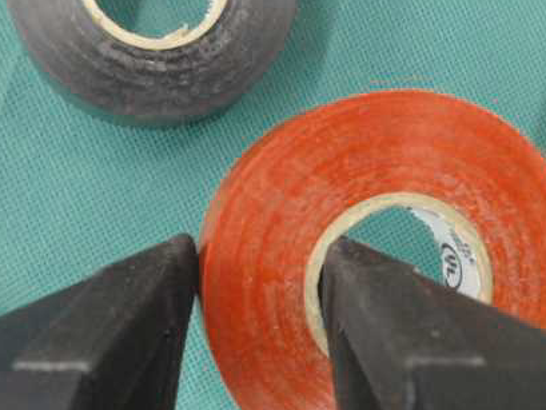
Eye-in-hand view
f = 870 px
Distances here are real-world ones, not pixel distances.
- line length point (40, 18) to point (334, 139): 8.6 cm.
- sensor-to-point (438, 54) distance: 24.2 cm.
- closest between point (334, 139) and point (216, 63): Point (334, 139).
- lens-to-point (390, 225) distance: 23.6 cm.
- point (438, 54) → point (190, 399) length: 11.6 cm.
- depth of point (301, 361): 15.7 cm.
